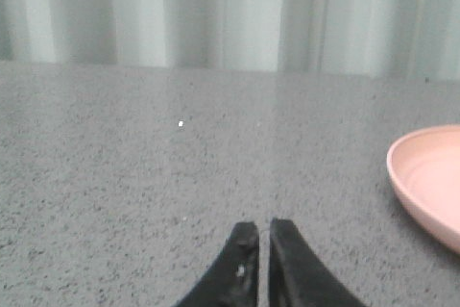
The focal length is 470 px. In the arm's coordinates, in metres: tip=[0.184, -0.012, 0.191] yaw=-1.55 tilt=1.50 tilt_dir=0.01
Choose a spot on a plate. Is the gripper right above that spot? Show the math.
Plate: pixel (448, 175)
Going straight down, the gripper lands: below the picture
Error right in the picture ≈ 0.155 m
Error up in the picture ≈ 0.225 m
Picture right, in the arm's axes = (cos(yaw), sin(yaw)) = (cos(-1.55), sin(-1.55)) = (0.021, -1.000)
Picture up, in the arm's axes = (-sin(yaw), cos(yaw)) = (1.000, 0.021)
Move = error right × picture right + error up × picture up = 0.155 × (0.021, -1.000) + 0.225 × (1.000, 0.021) = (0.228, -0.150) m
New position = tip + move = (0.184, -0.012) + (0.228, -0.150) = (0.412, -0.162) m
Length of the move = √(0.228² + (-0.150)²) = 0.273 m
Lined up (within 0.02 m)? 0.273 ≥ 0.02, so no
